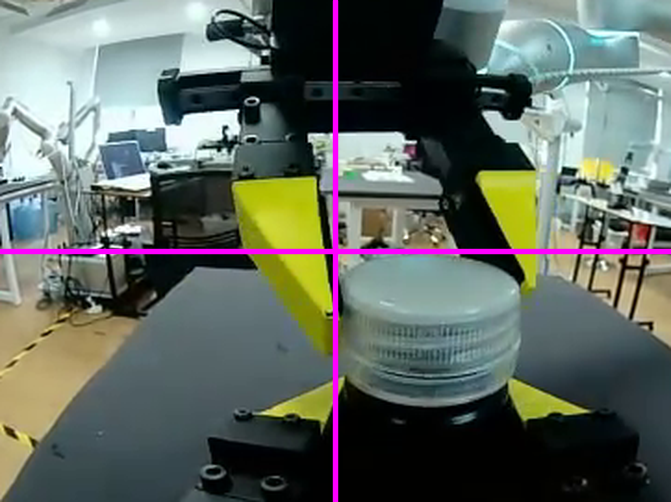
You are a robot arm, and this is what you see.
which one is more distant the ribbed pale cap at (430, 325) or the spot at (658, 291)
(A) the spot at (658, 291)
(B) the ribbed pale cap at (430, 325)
A
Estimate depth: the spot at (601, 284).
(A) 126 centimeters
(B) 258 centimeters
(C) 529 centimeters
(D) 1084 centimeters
B
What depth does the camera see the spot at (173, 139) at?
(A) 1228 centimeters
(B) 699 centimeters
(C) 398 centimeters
C
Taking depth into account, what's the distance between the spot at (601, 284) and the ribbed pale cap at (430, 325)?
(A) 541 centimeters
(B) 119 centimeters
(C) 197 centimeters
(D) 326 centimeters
D
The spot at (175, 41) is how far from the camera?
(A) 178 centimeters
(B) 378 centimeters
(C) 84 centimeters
B
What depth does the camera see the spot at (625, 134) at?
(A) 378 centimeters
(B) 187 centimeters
A
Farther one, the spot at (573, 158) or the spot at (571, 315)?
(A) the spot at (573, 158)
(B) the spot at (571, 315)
A
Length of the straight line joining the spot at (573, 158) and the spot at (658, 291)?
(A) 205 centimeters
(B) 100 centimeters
A
